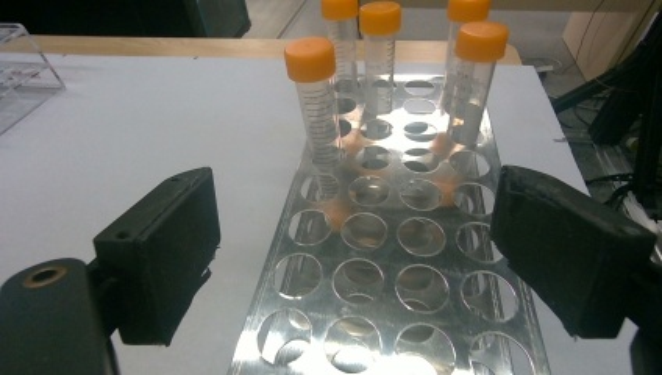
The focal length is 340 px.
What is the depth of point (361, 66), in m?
0.388
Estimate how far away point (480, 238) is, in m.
0.136
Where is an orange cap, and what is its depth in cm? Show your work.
Position in the image: (309, 50)
Opposite edges: (286, 60), (334, 60)
Size in the image = 334 − 286 = 48 px
True size ≈ 2.0 cm
Depth = focal length × true size ÷ size in the image = 340 × 2.0 ÷ 48 = 14.2 cm
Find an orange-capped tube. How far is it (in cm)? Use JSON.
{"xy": [481, 35], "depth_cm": 14.2}
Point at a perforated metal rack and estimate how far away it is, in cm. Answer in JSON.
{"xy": [392, 296], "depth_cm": 12.5}
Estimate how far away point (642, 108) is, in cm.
105.1
